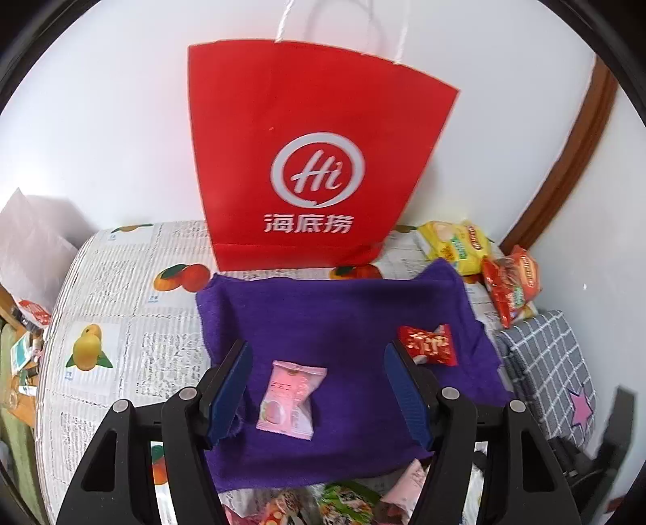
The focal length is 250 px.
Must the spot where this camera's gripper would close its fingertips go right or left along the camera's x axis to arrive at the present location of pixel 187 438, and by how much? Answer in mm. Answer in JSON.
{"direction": "left", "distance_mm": 37}

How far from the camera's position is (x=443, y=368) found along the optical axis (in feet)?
0.88

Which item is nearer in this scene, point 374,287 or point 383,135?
point 383,135

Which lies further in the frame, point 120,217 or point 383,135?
point 120,217

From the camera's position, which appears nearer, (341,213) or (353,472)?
(353,472)

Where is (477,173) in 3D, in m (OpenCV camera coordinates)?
(0.300, -0.203, 0.365)

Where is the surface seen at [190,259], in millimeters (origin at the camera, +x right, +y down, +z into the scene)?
(-182, -29, 317)

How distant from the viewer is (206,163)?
184 millimetres

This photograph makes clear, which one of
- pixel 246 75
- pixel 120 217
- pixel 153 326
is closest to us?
pixel 246 75

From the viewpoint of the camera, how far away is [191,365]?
228 millimetres

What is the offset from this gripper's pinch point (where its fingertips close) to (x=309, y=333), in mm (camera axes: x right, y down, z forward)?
(-10, 25, 146)

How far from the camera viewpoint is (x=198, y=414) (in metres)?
0.07

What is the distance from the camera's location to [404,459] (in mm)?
174

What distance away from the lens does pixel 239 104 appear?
0.14 m

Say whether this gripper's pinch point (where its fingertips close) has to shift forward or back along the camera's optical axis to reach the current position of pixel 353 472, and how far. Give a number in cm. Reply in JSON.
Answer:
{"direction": "forward", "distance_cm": 3.3}

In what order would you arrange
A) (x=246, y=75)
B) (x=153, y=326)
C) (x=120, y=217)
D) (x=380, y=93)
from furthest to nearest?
1. (x=120, y=217)
2. (x=153, y=326)
3. (x=380, y=93)
4. (x=246, y=75)

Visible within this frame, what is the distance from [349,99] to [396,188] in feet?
0.37

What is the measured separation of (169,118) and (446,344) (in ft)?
1.48

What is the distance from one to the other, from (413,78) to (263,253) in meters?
0.25

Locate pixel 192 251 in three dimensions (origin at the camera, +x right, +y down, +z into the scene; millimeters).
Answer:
(-185, -42, 327)

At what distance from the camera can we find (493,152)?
1.063 feet

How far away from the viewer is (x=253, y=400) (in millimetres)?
218

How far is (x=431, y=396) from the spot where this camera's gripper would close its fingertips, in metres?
0.07

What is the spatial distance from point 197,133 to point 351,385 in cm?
28.0

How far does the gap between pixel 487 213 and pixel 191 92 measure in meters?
0.59

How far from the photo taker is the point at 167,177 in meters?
0.29

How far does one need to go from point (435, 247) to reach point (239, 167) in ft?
1.05
